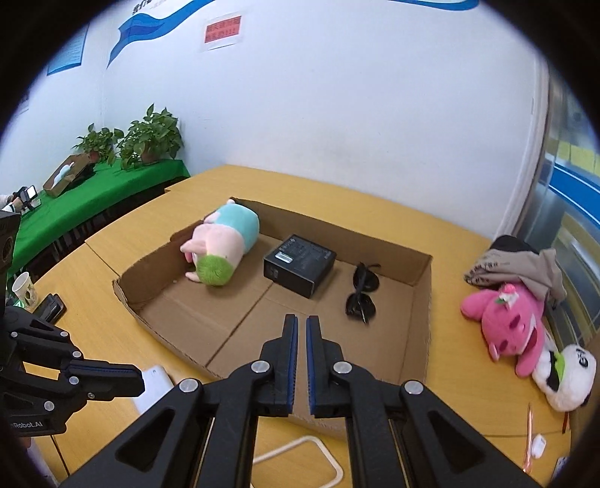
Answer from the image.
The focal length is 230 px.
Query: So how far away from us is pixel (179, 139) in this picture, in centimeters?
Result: 105.3 centimeters
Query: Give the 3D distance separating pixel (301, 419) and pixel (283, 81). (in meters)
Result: 1.046 meters
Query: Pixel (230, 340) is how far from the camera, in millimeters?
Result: 314 millimeters
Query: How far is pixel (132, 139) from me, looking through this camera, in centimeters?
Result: 87.9 centimeters
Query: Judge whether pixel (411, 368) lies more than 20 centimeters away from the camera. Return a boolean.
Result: true
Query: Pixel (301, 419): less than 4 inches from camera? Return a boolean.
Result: false
